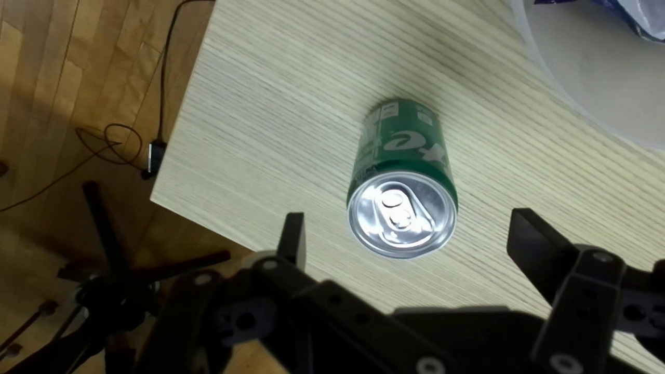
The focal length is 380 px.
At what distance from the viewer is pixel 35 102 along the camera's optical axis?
3.783 ft

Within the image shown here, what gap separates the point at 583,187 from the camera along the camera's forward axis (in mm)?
281

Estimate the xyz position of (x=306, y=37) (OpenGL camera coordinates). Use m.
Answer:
(-0.019, 0.096, -0.250)

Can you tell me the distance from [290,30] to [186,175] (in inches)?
6.01

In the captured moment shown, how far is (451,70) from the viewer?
250mm

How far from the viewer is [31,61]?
1084 mm

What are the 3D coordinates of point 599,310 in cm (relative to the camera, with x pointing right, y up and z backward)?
(5.8, -2.8, -8.3)

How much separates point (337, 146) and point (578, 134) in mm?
168

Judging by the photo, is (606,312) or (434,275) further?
(434,275)

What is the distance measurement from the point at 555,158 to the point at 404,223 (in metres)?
0.153

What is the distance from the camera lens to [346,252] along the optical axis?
345mm

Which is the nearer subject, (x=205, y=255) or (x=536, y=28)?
(x=536, y=28)

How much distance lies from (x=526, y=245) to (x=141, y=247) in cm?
153.1

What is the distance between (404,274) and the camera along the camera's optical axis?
0.350m

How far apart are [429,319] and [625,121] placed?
16.0 centimetres

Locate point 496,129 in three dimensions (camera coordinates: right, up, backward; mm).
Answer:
(113, 37, -267)

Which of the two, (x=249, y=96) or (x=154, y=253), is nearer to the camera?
(x=249, y=96)

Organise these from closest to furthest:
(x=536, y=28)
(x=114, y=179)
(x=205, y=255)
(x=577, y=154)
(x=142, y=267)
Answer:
(x=536, y=28), (x=577, y=154), (x=114, y=179), (x=205, y=255), (x=142, y=267)

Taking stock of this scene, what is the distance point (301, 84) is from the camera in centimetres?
26.8

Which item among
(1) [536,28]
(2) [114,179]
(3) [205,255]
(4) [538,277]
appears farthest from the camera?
(3) [205,255]

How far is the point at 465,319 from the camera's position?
0.091 meters

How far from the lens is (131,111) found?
1.128 m

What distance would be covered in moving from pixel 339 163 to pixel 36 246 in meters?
1.708
